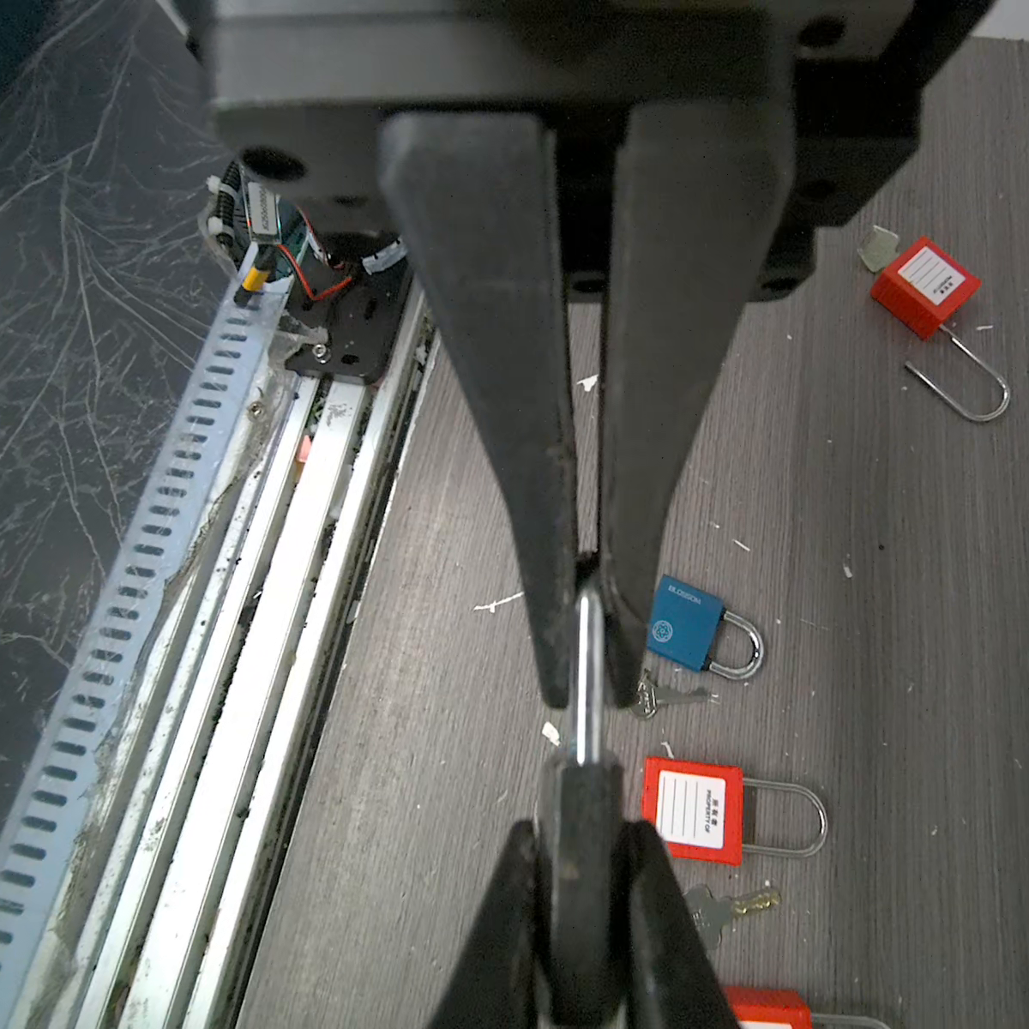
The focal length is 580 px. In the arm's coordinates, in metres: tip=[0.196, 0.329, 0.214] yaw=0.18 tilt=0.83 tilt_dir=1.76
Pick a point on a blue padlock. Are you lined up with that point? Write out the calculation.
Blue padlock: at (684, 623)
Where the gripper would land if lowered straight down: (585, 782)
Offset right in the image ~ 0.050 m
Offset up in the image ~ 0.070 m
Image right, in the arm's axes = (cos(yaw), sin(yaw)) = (cos(0.18), sin(0.18)) = (0.984, 0.179)
Image up, in the arm's axes = (-sin(yaw), cos(yaw)) = (-0.179, 0.984)
Move = offset right * image right + offset up * image up = 0.050 * (0.984, 0.179) + 0.070 * (-0.179, 0.984) = (0.037, 0.078) m
Target = tip + move = (0.196, 0.329) + (0.037, 0.078) = (0.233, 0.407) m
Length of the move = sqrt(0.037**2 + 0.078**2) = 0.086 m
Lined up (within 0.02 m)? 0.086 >= 0.02, so no
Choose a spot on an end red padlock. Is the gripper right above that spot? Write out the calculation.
End red padlock: at (924, 285)
Where the gripper would land if lowered straight down: (585, 782)
Offset right in the image ~ 0.204 m
Offset up in the image ~ 0.256 m
Image right, in the arm's axes = (cos(yaw), sin(yaw)) = (cos(0.18), sin(0.18)) = (0.984, 0.179)
Image up, in the arm's axes = (-sin(yaw), cos(yaw)) = (-0.179, 0.984)
Move = offset right * image right + offset up * image up = 0.204 * (0.984, 0.179) + 0.256 * (-0.179, 0.984) = (0.155, 0.288) m
Target = tip + move = (0.196, 0.329) + (0.155, 0.288) = (0.351, 0.617) m
Length of the move = sqrt(0.155**2 + 0.288**2) = 0.327 m
Lined up (within 0.02 m)? 0.327 >= 0.02, so no
